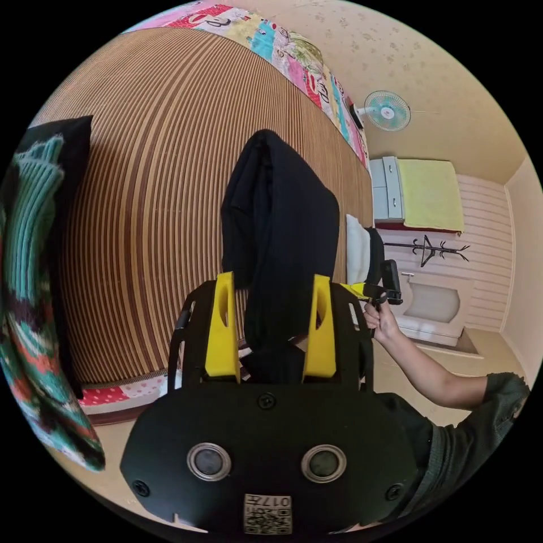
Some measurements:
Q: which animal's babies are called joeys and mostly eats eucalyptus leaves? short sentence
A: That's the koala.
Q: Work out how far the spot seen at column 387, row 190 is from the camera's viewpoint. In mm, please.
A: Somewhere near 1484 mm.
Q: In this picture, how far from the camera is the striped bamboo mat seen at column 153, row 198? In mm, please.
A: It's 158 mm away.
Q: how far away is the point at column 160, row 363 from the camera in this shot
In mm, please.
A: Approximately 193 mm.
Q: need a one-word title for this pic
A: Laundry
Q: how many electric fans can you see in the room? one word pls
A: One
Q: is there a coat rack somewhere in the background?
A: Yes, a dark coat rack is visible in the background.
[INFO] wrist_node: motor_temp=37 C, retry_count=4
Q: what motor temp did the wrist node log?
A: The wrist node logged a motor temp of 37 C.
